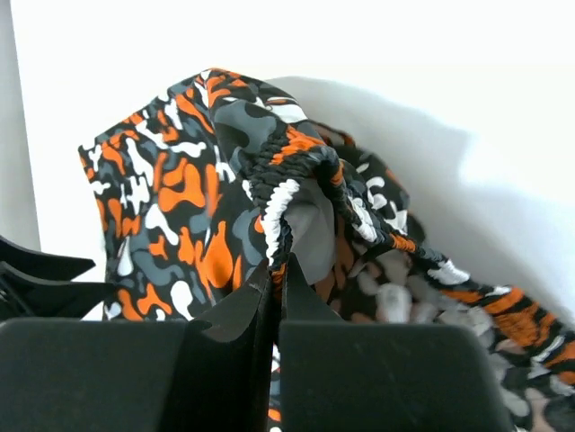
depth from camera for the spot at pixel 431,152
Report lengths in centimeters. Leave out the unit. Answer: 25.4
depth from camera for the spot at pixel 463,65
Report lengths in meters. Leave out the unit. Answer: 0.235
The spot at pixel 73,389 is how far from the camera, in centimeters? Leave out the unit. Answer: 3.0
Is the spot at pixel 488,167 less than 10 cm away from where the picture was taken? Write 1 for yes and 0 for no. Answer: 0
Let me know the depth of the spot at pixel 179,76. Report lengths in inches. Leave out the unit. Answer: 14.5
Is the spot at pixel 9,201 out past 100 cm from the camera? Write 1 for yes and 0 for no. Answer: 0
